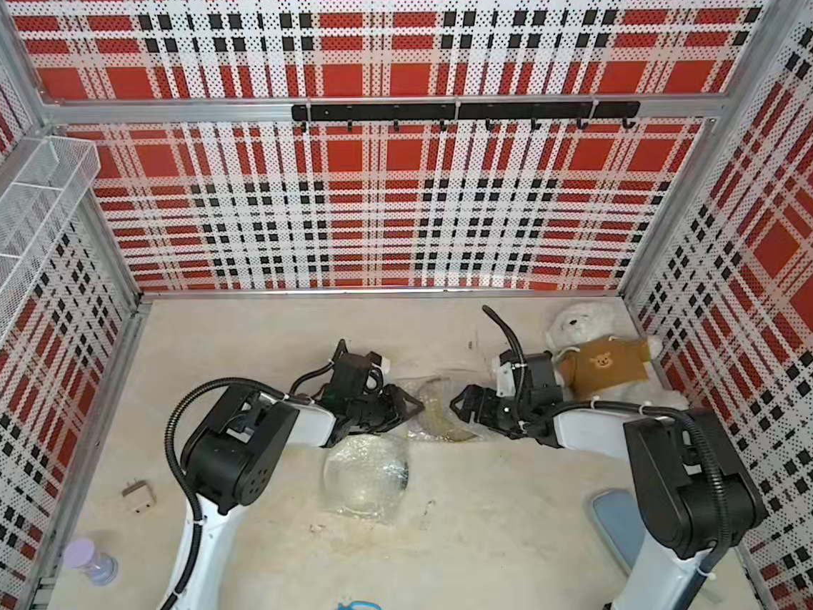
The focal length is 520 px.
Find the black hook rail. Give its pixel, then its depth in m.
(581, 113), 0.903 m
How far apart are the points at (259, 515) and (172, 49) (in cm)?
78.8
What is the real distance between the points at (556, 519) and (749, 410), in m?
0.381
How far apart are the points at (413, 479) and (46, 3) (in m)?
0.961
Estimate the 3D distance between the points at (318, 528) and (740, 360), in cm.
79.3
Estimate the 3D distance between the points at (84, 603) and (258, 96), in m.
0.877
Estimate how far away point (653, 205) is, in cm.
109.6
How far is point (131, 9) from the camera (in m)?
0.806
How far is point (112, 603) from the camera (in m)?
0.815
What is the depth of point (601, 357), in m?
1.006
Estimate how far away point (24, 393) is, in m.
0.884
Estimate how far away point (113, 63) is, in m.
0.869
